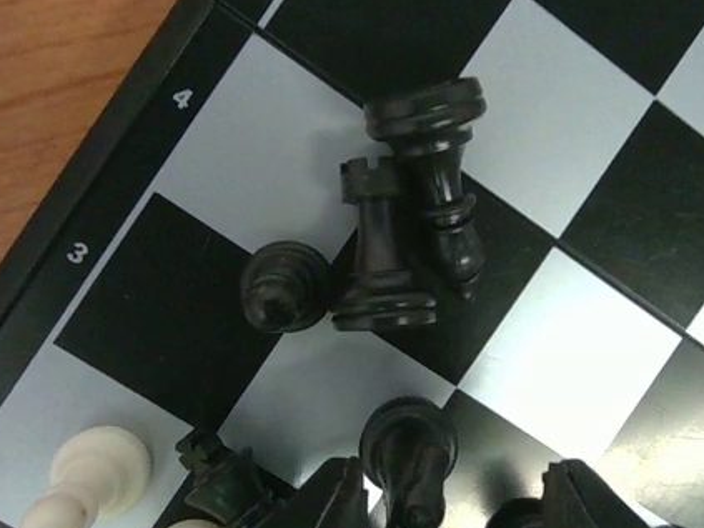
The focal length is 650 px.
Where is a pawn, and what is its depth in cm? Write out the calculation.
Position in the image: (99, 472)
Endpoints: (21, 525), (142, 445)
Apparent span = √((142 - 21)² + (525 - 445)²) = 145 px
True span ≈ 2.2 cm
Distance from the camera = focal length × true span / apparent span = 650 × 2.2 / 145 = 9.9 cm
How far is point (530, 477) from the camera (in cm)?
12.4
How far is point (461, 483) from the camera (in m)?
0.122
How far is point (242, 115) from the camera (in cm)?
11.0
